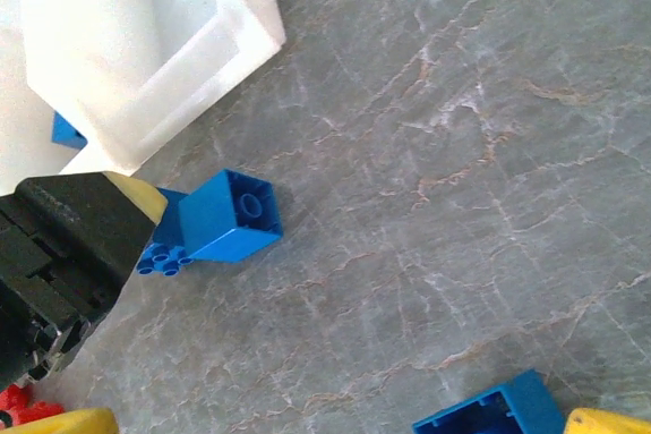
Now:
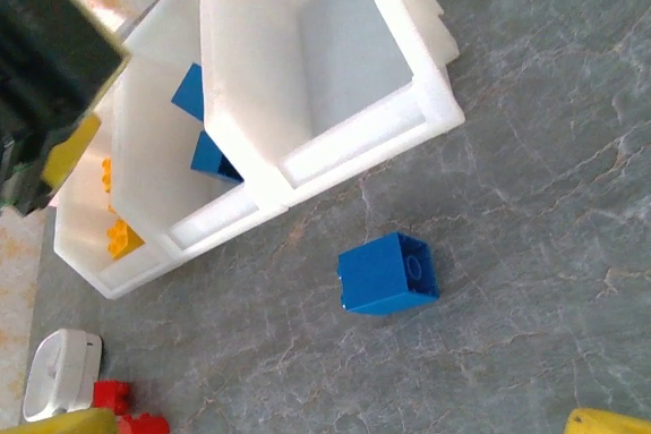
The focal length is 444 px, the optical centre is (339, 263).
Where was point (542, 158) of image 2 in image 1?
[361, 79]
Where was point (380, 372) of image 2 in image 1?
[239, 319]
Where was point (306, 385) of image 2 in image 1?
[178, 345]
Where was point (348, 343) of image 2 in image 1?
[210, 296]
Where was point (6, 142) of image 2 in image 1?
moved
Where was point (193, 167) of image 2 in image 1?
[53, 141]
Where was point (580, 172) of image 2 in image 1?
[392, 88]
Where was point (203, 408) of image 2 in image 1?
[93, 387]
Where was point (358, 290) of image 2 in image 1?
[201, 233]
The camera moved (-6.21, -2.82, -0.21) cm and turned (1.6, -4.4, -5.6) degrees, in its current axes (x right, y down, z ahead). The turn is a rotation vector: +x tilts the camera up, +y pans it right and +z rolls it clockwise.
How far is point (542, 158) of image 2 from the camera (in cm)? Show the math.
Same point in image 1: (361, 79)
Lens distortion: small
Corrected for the turn = (361, 79) rotated by (-1.6, 4.4, 5.6) degrees = (412, 97)
Parallax in x = 412 − 542 = -130 px
Pixels from centre = 412 − 339 = 73 px
Depth = (focal length × move right − pixels from centre × move ahead) ÷ parallax = (444 × (-6.21) − 73 × (-0.21)) ÷ (-130) = (-2757.24 − (-15.33)) ÷ (-130) = -2741.91 ÷ (-130) = 21.1 cm
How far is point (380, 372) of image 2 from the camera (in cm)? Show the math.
Same point in image 1: (239, 319)
Lens distortion: small
Corrected for the turn = (239, 319) rotated by (-1.6, 4.4, 5.6) degrees = (268, 322)
Parallax in x = 268 − 380 = -112 px
Pixels from centre = 268 − 339 = -71 px
Depth = (focal length × move right − pixels from centre × move ahead) ÷ parallax = (444 × (-6.21) − (-71) × (-0.21)) ÷ (-112) = (-2757.24 − 14.91) ÷ (-112) = -2772.15 ÷ (-112) = 24.8 cm
